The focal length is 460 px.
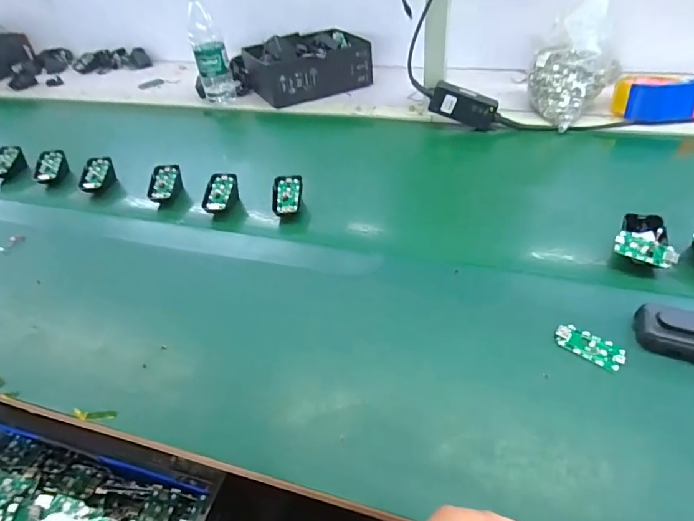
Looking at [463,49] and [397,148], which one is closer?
[397,148]

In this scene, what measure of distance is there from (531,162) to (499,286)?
42.2cm

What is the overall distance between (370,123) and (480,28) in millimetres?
357

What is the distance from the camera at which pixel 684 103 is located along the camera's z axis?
77.8 cm

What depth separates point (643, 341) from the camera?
45.8cm

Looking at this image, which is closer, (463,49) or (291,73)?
(291,73)

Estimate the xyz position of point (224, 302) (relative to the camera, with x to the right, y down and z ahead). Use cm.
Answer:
(-17.0, 5.8, 63.5)

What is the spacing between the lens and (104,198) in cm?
77.9

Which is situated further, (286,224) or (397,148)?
(397,148)

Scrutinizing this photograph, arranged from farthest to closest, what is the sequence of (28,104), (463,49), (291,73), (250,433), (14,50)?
1. (14,50)
2. (28,104)
3. (463,49)
4. (291,73)
5. (250,433)

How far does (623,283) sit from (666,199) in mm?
422

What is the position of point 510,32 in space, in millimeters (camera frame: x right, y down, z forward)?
(359, -500, 1005)

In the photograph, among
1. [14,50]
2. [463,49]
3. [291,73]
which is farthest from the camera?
[14,50]

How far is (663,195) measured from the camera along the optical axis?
855 millimetres

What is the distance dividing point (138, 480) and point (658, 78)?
3.417ft

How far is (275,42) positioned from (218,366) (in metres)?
0.729

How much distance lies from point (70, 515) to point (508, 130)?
0.852 m

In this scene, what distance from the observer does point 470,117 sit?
32.48 inches

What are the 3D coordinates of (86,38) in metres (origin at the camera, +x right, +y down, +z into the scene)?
(-0.800, -0.682, 1.405)

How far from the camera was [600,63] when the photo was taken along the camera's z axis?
0.805 meters

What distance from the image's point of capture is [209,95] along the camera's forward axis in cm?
101.9

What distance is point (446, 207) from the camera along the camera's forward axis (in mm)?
909

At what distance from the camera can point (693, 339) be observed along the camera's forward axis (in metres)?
0.442
